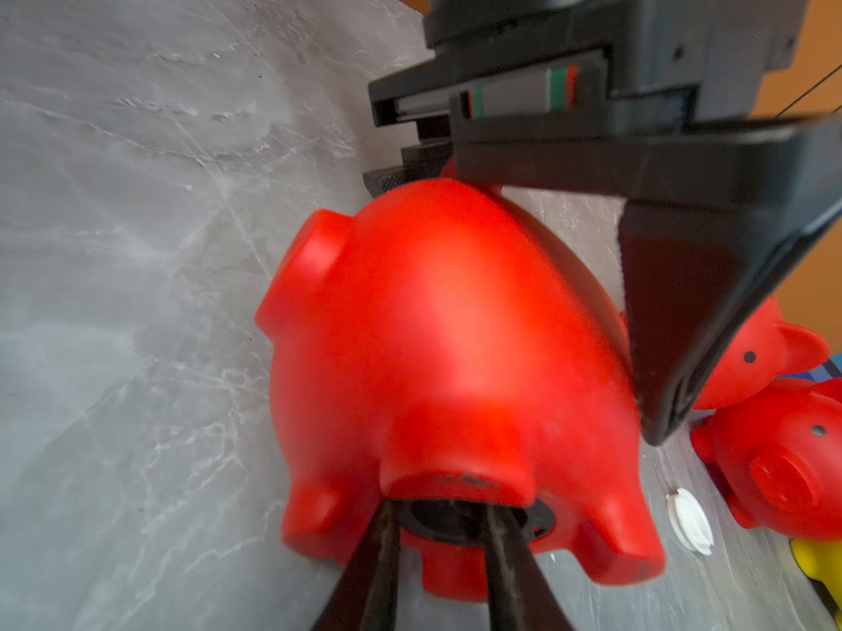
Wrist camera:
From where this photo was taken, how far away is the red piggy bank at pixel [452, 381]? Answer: It's roughly 75 mm from the lens.
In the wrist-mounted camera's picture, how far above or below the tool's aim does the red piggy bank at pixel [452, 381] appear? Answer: Go 42 mm up.
